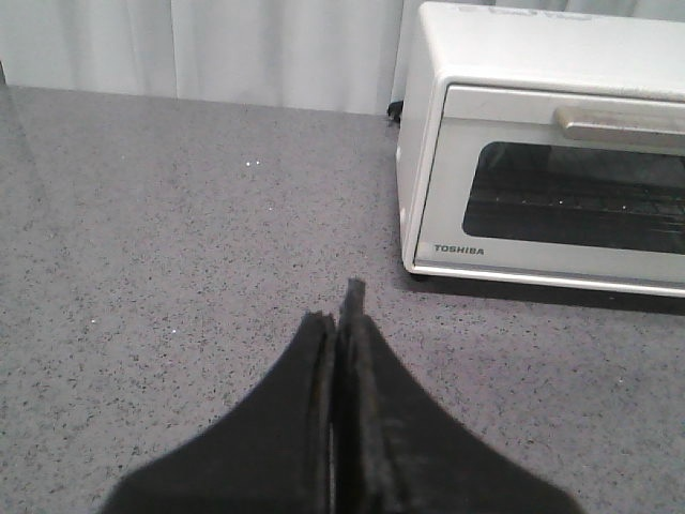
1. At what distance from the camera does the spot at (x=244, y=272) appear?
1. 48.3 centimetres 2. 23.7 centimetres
1.
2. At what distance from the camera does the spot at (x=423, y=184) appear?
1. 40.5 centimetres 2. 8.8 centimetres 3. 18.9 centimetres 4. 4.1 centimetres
1.
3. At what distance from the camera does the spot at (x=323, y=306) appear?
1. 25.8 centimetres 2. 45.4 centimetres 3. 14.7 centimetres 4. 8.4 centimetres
2.
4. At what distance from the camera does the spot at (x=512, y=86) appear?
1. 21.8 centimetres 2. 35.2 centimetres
2.
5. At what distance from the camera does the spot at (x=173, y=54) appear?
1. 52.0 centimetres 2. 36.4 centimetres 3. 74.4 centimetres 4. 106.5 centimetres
3.
